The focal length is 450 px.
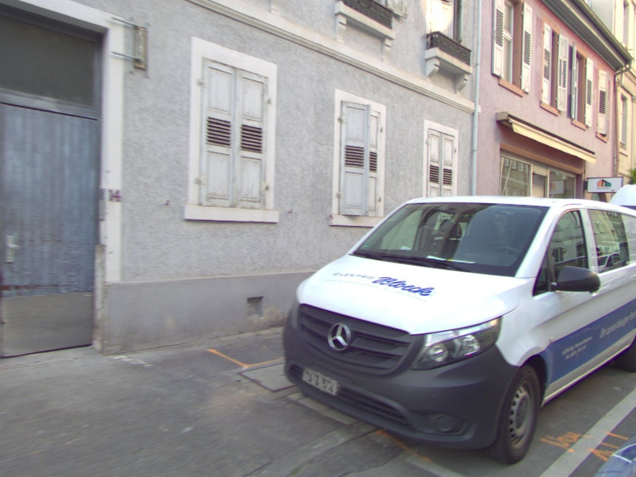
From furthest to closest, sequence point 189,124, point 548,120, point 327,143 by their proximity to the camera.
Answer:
1. point 548,120
2. point 327,143
3. point 189,124

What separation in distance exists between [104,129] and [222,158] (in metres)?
1.50

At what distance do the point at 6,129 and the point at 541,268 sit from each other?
15.8ft

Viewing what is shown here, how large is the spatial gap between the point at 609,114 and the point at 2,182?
1959 centimetres

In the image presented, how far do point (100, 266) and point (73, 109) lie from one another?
1.64m

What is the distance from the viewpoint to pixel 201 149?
542 centimetres

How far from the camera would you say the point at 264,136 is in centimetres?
613

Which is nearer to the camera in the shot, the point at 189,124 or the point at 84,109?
the point at 84,109

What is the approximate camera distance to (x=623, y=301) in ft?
15.2

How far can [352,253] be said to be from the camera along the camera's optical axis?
429 centimetres

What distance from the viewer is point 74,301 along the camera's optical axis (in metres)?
4.56

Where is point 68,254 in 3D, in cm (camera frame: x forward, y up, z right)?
(450, -16, -264)

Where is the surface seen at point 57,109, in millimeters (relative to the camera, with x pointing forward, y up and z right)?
(4373, 1288, -2698)

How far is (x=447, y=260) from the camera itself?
3.60m

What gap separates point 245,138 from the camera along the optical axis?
6.01 metres

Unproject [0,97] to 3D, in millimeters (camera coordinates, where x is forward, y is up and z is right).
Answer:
(3966, 1297, -3040)

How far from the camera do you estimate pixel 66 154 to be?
175 inches

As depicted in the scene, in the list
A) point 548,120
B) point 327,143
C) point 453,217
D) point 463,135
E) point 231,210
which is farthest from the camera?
point 548,120

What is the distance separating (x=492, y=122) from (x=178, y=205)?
8479mm

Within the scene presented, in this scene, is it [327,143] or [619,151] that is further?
[619,151]

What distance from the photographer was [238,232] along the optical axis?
5.85m

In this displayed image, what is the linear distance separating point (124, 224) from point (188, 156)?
112cm
